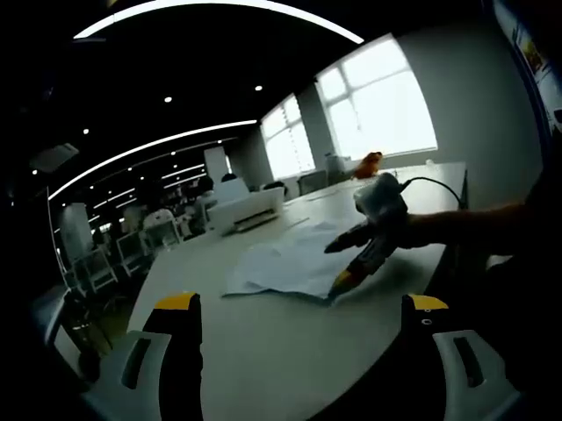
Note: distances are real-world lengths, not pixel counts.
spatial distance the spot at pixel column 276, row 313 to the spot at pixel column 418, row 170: 5ft
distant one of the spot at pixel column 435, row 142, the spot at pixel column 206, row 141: The spot at pixel column 206, row 141
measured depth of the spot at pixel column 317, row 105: 10ft
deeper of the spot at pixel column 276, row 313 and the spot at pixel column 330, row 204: The spot at pixel column 330, row 204
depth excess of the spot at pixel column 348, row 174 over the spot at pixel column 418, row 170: 4ft
